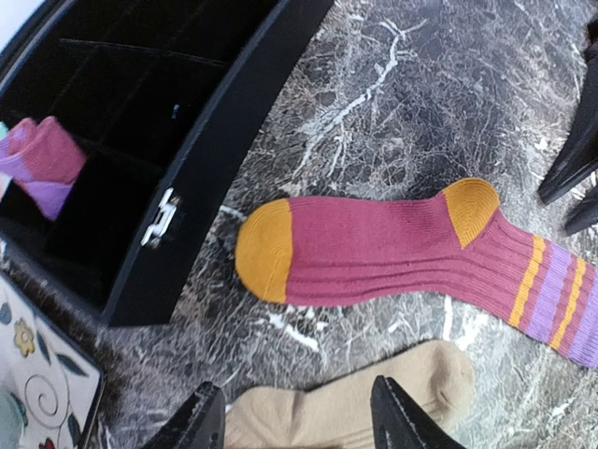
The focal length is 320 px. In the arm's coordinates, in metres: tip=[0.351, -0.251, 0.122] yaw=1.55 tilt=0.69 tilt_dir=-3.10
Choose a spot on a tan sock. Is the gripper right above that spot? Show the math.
Tan sock: at (329, 416)
Going straight down, the gripper lands at: (306, 353)
Offset right in the image ≈ 0.015 m
Offset up in the image ≈ -0.043 m
Image right, in the arm's axes = (cos(yaw), sin(yaw)) = (cos(1.55), sin(1.55)) = (0.021, 1.000)
Image up, in the arm's axes = (-sin(yaw), cos(yaw)) = (-1.000, 0.021)
Move = offset right × image right + offset up × image up = 0.015 × (0.021, 1.000) + (-0.043) × (-1.000, 0.021) = (0.043, 0.014) m
New position = tip + move = (0.351, -0.251) + (0.043, 0.014) = (0.394, -0.237) m
Length of the move = √(0.043² + 0.014²) = 0.045 m
Lined up (within 0.02 m)? 0.045 ≥ 0.02, so no
